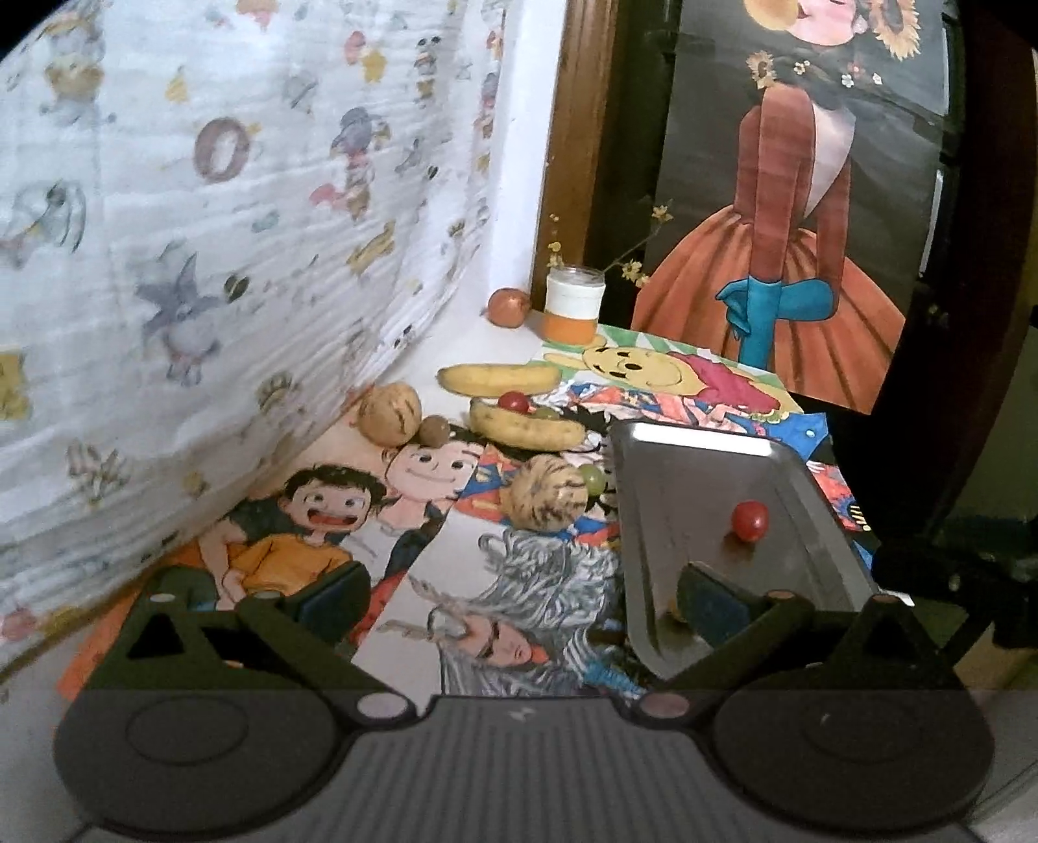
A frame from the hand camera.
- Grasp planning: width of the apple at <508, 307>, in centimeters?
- 6.4cm
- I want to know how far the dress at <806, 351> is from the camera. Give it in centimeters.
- 88.3cm
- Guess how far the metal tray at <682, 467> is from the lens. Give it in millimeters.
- 433mm
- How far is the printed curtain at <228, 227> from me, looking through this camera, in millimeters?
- 197mm
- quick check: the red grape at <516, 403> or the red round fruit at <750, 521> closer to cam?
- The red round fruit
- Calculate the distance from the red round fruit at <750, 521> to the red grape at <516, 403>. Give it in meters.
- 0.242m
